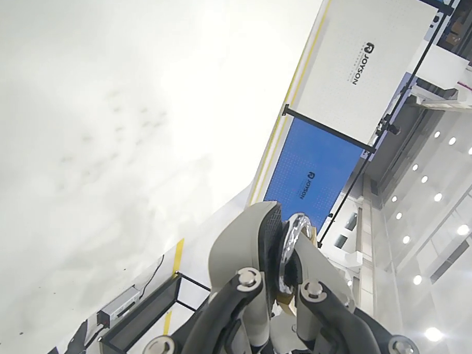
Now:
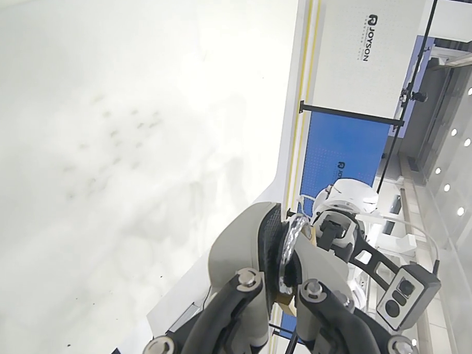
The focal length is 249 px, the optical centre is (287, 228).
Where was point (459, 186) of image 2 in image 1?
[409, 216]
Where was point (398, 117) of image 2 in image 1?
[371, 143]
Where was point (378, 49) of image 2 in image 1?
[368, 76]
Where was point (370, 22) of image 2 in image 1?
[366, 49]
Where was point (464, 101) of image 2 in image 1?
[429, 141]
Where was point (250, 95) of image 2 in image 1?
[250, 105]
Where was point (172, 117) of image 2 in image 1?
[176, 119]
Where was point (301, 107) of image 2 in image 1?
[285, 110]
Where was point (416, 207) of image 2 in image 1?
[369, 227]
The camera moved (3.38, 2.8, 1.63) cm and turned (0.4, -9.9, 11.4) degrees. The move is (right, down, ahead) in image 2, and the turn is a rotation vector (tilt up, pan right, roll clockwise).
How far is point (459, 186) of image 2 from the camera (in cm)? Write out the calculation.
Same point in image 1: (409, 216)
Lens distortion: too large to triangulate
Depth ≈ 901.7 cm
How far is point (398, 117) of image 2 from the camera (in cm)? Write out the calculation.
Same point in image 1: (371, 143)
Lens distortion: small
Without the rotation = (371, 143) rotated by (-0.4, 9.9, -11.4) degrees = (401, 119)
Disparity in x = 401 − 398 = 3 px, too small to triangulate
Depth ≈ 259.3 cm
